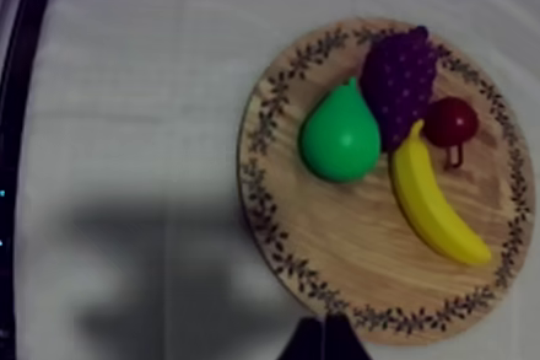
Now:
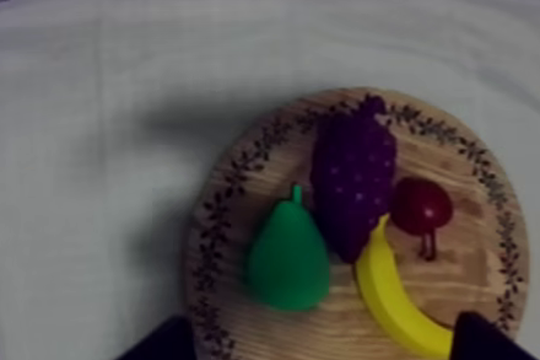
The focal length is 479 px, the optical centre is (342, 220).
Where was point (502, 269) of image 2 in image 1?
[513, 197]
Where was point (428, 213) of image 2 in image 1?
[459, 121]
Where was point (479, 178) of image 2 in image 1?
[495, 116]
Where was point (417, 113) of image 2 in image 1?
[449, 53]
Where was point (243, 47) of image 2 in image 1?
out of view
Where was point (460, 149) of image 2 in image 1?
[481, 89]
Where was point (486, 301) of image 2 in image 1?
[499, 222]
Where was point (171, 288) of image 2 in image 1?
[222, 148]
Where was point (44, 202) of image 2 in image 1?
[114, 51]
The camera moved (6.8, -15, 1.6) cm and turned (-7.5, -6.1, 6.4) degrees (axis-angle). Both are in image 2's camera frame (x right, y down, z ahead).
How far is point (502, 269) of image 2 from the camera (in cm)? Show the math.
Match in image 1: (513, 197)
Lens distortion: too large to triangulate
Estimated depth ≈ 42.1 cm
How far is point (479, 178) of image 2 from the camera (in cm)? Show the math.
Match in image 1: (495, 116)
Lens distortion: too large to triangulate
Estimated depth ≈ 42.0 cm
